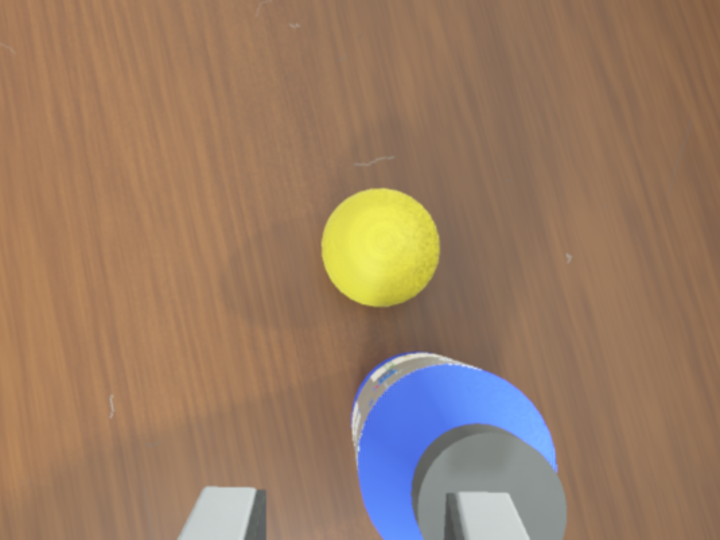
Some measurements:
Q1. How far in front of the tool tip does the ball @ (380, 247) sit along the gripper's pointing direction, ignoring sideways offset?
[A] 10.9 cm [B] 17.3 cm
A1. A

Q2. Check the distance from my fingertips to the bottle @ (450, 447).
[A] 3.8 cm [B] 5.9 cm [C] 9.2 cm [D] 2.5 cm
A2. D

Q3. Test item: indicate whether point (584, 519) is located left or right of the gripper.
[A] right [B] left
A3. A

